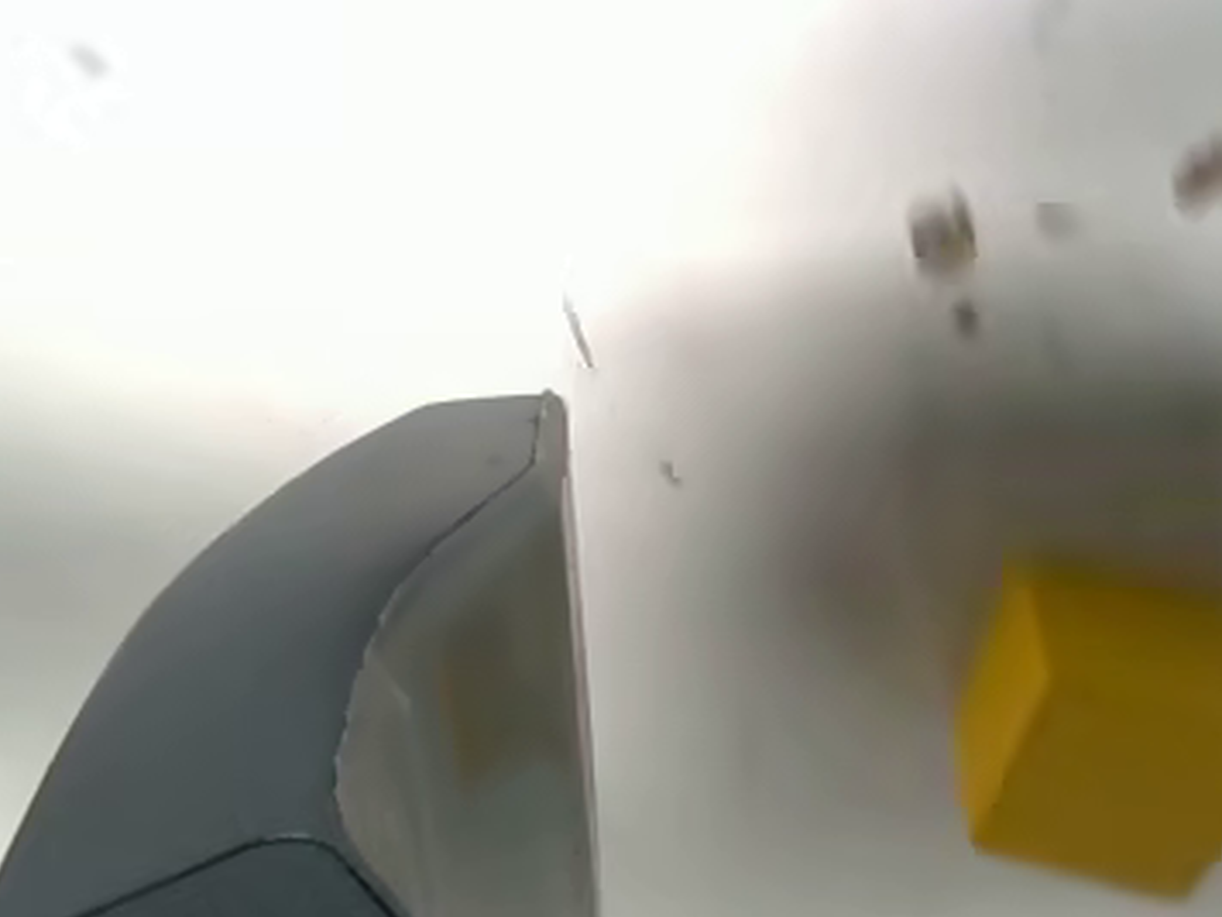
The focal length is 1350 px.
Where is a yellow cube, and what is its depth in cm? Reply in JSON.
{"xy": [1124, 740], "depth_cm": 22.1}
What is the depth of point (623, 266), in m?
0.23
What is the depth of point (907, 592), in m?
0.26
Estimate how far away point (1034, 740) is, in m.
0.22
